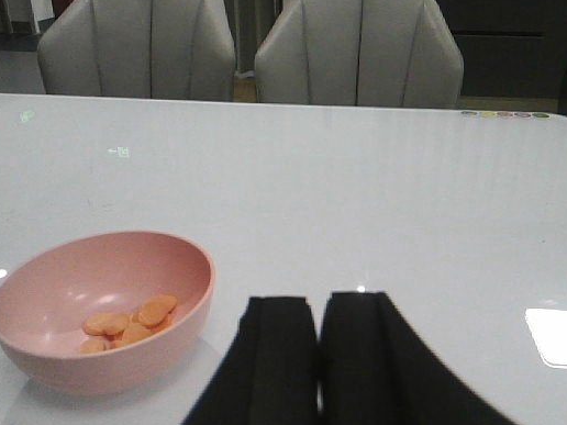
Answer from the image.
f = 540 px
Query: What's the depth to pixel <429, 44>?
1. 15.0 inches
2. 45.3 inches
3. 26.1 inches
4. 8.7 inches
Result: 2.
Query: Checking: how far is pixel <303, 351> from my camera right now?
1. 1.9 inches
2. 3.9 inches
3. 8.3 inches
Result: 2.
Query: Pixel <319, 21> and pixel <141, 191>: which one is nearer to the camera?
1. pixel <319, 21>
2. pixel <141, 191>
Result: 2.
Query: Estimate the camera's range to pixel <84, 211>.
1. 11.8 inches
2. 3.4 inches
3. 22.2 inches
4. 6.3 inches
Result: 3.
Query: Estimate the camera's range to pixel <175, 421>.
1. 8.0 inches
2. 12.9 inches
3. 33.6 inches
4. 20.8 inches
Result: 2.
